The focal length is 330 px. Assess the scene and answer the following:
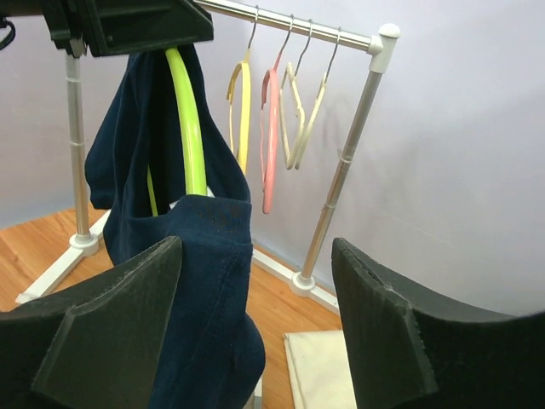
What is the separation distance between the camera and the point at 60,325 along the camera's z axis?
0.205 ft

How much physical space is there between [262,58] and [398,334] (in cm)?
79.5

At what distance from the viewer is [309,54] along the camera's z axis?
0.713m

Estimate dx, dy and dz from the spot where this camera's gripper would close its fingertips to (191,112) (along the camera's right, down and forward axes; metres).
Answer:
(-0.040, -0.072, 0.045)

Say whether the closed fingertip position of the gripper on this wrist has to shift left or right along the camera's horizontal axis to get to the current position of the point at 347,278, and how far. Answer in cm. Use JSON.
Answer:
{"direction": "right", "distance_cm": 3.4}

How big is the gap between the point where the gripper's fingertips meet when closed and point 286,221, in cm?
72.8

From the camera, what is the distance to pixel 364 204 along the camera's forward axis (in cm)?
74.3

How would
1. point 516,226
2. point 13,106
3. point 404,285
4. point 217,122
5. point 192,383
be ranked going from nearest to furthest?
point 404,285 < point 192,383 < point 516,226 < point 13,106 < point 217,122

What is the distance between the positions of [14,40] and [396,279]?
2.759 feet

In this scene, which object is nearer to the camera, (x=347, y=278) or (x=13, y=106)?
(x=347, y=278)

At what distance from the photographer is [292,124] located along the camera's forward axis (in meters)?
0.784

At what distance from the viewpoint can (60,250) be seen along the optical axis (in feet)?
2.365

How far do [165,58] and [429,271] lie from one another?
26.53 inches

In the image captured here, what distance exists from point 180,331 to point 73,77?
55.2cm

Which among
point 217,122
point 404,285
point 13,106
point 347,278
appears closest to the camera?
point 404,285

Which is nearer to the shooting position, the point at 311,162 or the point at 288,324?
the point at 288,324

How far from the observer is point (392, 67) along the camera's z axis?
0.633 meters

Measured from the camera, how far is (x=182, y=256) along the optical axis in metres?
0.150

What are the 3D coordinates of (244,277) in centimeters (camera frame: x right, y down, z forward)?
(-1.2, 3.7, 16.3)

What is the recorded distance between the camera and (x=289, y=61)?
742 millimetres

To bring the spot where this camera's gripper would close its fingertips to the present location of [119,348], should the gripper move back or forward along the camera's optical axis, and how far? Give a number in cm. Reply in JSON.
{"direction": "back", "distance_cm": 6.2}

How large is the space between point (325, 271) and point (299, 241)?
0.332 ft

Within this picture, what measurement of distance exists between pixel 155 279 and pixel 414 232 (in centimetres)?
68.0

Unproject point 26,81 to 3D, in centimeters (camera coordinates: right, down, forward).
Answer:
(-51.4, -25.5, 69.2)

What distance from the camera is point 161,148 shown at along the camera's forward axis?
26.0 cm

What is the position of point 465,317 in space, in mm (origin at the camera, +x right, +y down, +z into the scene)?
(36, 21, 61)

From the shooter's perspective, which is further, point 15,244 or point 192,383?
point 15,244
